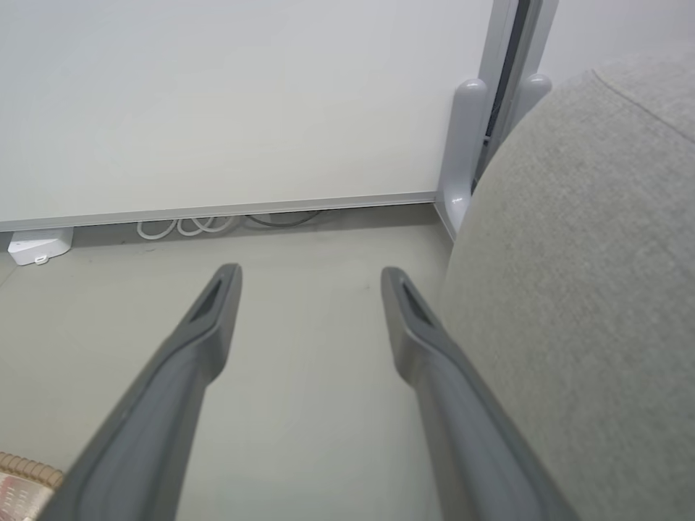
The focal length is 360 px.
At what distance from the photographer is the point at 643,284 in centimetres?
12.8

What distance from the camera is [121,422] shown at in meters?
0.057

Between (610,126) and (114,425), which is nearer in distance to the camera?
(114,425)

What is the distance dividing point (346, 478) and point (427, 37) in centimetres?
47.9

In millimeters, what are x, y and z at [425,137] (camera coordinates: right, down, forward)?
(105, -168, 492)

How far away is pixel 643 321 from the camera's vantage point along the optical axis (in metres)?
0.125

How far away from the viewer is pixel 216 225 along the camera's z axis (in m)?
0.630

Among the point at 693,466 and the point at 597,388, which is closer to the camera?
the point at 693,466

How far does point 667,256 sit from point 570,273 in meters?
0.038

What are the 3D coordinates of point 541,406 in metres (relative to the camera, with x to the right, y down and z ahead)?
(0.089, 0.068, 0.171)

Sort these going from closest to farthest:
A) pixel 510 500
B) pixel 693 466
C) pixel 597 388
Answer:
1. pixel 510 500
2. pixel 693 466
3. pixel 597 388

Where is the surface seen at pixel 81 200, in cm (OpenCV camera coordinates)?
(-40.7, -9.3, 50.0)

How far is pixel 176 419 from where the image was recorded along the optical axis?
0.063 m

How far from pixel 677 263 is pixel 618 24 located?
0.458 m

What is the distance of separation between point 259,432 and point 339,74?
1.380ft

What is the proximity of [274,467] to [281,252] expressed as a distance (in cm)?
32.1

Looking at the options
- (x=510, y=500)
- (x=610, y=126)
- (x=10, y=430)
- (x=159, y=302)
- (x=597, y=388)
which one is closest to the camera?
(x=510, y=500)

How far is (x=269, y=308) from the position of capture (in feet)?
1.621

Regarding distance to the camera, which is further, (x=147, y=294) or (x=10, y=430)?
(x=147, y=294)

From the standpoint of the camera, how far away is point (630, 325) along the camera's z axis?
128mm

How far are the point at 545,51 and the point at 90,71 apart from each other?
1.788 ft

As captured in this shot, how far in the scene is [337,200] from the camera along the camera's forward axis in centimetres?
54.9

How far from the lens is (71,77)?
384 mm
